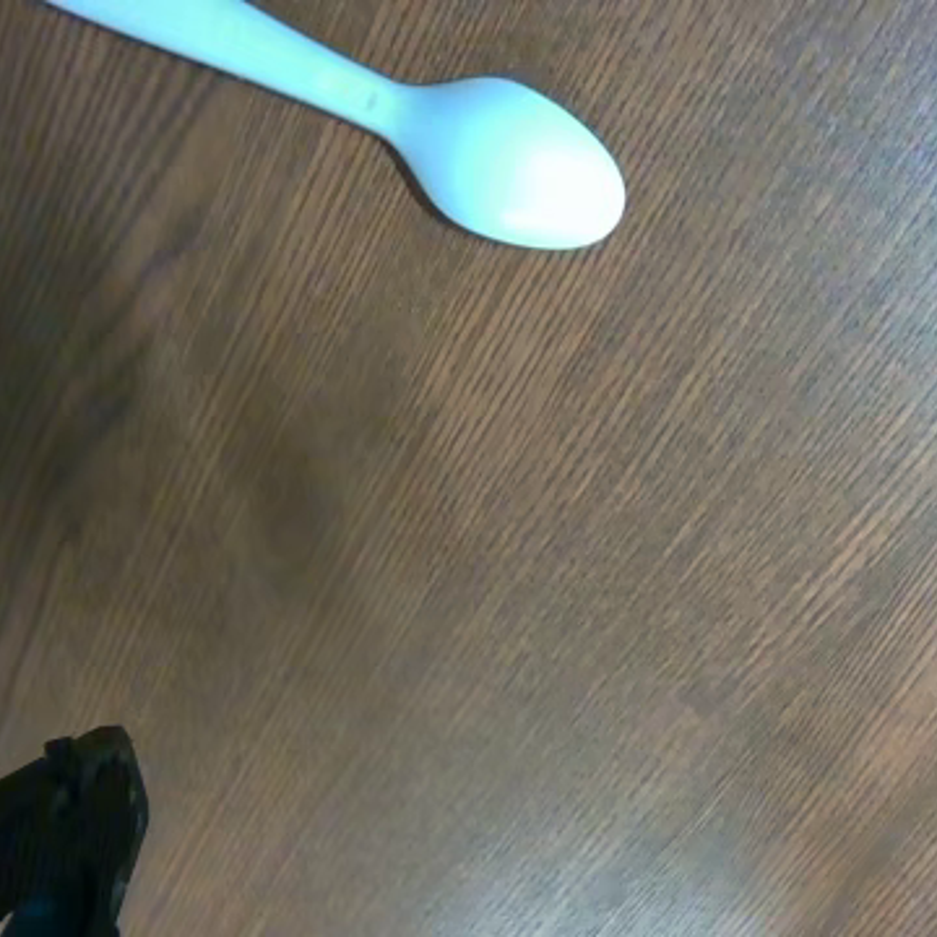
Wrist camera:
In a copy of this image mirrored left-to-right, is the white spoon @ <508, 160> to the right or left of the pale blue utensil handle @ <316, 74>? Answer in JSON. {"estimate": "left"}
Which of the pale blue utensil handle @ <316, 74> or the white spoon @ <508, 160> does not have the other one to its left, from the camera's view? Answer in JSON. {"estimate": "the pale blue utensil handle"}
